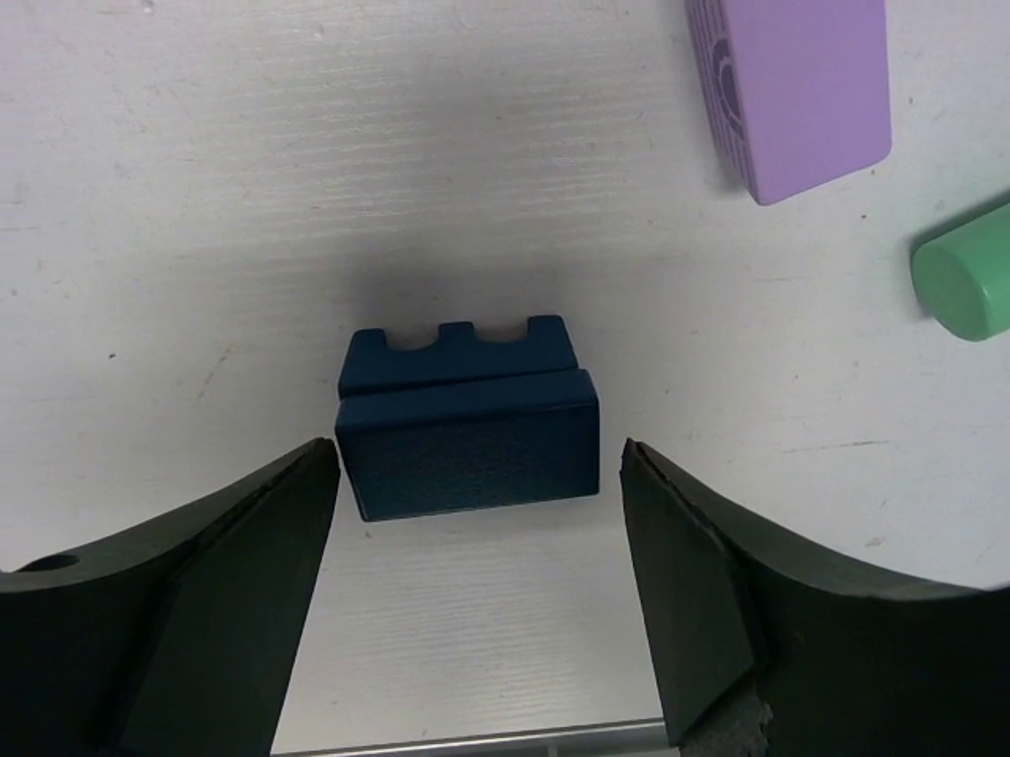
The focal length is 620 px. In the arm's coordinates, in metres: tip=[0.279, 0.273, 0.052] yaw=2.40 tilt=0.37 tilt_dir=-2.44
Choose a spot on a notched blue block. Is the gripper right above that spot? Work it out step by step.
Notched blue block: pixel (464, 421)
Going straight down, the gripper lands at: (479, 456)
Gap right in the image: about -0.003 m
Gap up in the image: about 0.012 m
Image right, in the arm's axes = (cos(yaw), sin(yaw)) = (cos(2.40), sin(2.40)) = (-0.737, 0.675)
Image up, in the arm's axes = (-sin(yaw), cos(yaw)) = (-0.675, -0.737)
Move = gap right * image right + gap up * image up = -0.003 * (-0.737, 0.675) + 0.012 * (-0.675, -0.737) = (-0.006, -0.011) m
Goal = tip + move = (0.279, 0.273) + (-0.006, -0.011) = (0.273, 0.262) m
Length of the move = sqrt((-0.006)^2 + (-0.011)^2) = 0.013 m
Lined up (within 0.02 m)? 0.013 < 0.02, so yes
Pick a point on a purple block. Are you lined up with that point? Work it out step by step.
Purple block: pixel (794, 70)
Going straight down, the gripper lands at: (479, 456)
Gap right in the image: about 0.065 m
Gap up in the image: about 0.084 m
Image right, in the arm's axes = (cos(yaw), sin(yaw)) = (cos(2.40), sin(2.40)) = (-0.737, 0.675)
Image up, in the arm's axes = (-sin(yaw), cos(yaw)) = (-0.675, -0.737)
Move = gap right * image right + gap up * image up = 0.065 * (-0.737, 0.675) + 0.084 * (-0.675, -0.737) = (-0.105, -0.018) m
Goal = tip + move = (0.279, 0.273) + (-0.105, -0.018) = (0.174, 0.255) m
Length of the move = sqrt((-0.105)^2 + (-0.018)^2) = 0.107 m
Lined up (within 0.02 m)? 0.107 >= 0.02, so no
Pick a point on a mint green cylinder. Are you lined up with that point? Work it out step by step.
Mint green cylinder: pixel (958, 268)
Going straight down, the gripper lands at: (479, 456)
Gap right in the image: about 0.123 m
Gap up in the image: about 0.039 m
Image right, in the arm's axes = (cos(yaw), sin(yaw)) = (cos(2.40), sin(2.40)) = (-0.737, 0.675)
Image up, in the arm's axes = (-sin(yaw), cos(yaw)) = (-0.675, -0.737)
Move = gap right * image right + gap up * image up = 0.123 * (-0.737, 0.675) + 0.039 * (-0.675, -0.737) = (-0.117, 0.054) m
Goal = tip + move = (0.279, 0.273) + (-0.117, 0.054) = (0.162, 0.327) m
Length of the move = sqrt((-0.117)^2 + 0.054^2) = 0.129 m
Lined up (within 0.02 m)? 0.129 >= 0.02, so no
